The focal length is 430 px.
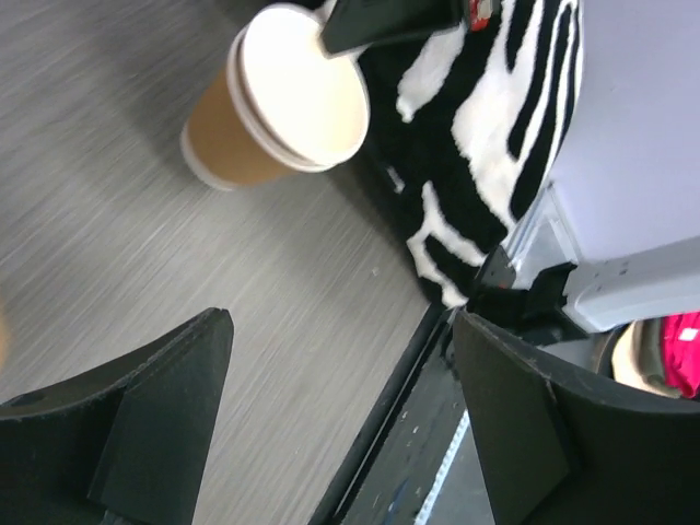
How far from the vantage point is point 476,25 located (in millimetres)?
223

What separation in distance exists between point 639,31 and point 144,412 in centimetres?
67.8

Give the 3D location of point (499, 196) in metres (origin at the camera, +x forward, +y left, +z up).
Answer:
(0.405, -0.140, 0.065)

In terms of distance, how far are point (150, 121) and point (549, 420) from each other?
0.328 metres

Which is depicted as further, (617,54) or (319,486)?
(617,54)

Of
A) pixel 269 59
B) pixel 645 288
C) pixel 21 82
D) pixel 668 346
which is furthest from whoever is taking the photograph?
pixel 668 346

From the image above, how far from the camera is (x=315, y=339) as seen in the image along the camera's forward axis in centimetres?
41.1

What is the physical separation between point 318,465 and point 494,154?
0.333 m

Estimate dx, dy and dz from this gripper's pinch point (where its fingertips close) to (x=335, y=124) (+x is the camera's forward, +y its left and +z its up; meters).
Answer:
(0.097, 0.006, 0.099)

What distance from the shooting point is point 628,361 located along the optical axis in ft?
2.747

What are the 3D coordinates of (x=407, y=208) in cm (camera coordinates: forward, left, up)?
(40.4, -5.3, 5.3)

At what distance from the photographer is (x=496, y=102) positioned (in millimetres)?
349

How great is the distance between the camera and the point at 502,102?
351mm

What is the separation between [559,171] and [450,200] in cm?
44.2

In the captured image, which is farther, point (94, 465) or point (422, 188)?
point (422, 188)

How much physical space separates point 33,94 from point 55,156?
3.9 centimetres

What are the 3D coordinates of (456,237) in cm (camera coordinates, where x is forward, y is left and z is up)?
(42.6, -10.5, 2.7)

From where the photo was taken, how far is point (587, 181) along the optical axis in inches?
28.39

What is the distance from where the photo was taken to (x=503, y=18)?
32.1cm

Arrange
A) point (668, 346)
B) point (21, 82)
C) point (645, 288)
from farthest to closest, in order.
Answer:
point (668, 346) → point (645, 288) → point (21, 82)

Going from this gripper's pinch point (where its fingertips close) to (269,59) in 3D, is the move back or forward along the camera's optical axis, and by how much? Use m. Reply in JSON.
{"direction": "forward", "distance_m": 0.072}

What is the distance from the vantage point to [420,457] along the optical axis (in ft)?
1.671

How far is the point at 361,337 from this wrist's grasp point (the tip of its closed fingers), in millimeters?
308

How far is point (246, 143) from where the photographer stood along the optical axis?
23.7 cm

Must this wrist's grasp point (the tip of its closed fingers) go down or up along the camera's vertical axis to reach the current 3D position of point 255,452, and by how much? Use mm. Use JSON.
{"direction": "down", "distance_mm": 143}

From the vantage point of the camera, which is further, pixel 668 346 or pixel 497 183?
pixel 668 346

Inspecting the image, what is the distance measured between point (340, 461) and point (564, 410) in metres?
0.400
